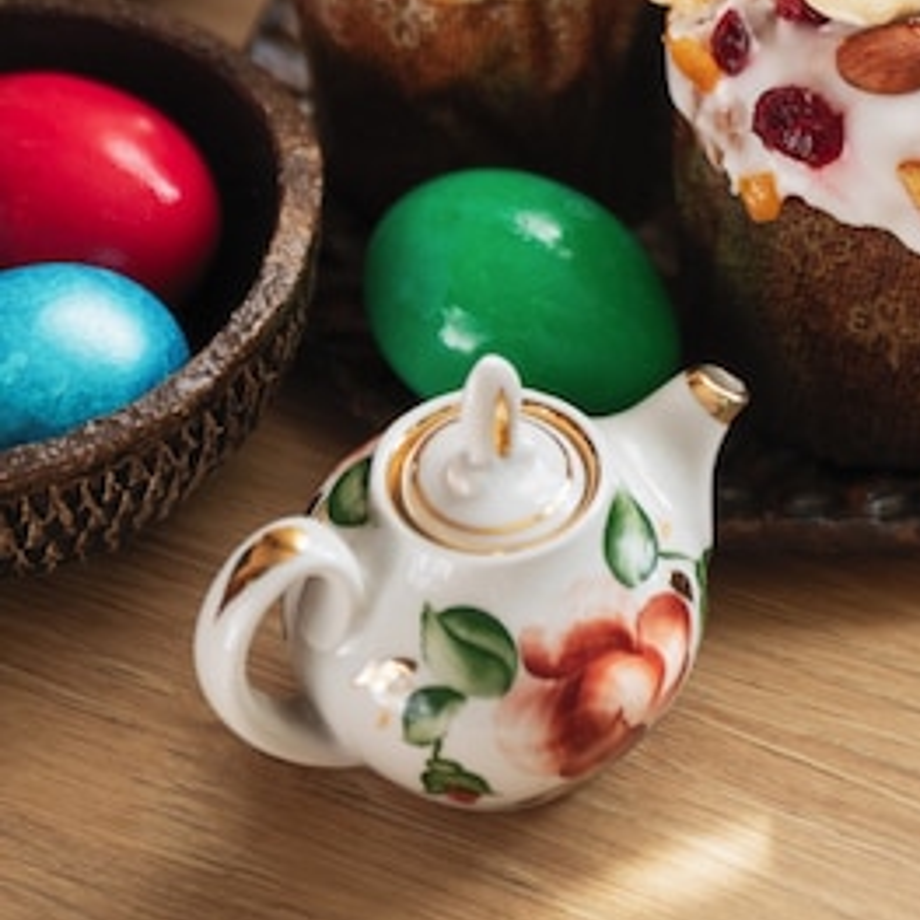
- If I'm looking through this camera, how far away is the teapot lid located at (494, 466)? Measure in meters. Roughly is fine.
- 0.70 meters
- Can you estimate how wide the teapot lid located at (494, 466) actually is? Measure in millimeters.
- 32 millimeters
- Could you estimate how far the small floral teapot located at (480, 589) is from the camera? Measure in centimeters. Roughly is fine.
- 69 centimeters
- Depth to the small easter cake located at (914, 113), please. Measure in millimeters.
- 725 millimeters
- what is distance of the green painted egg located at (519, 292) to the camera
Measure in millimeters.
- 759 millimeters
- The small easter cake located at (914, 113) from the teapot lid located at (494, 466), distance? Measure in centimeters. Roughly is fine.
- 9 centimeters
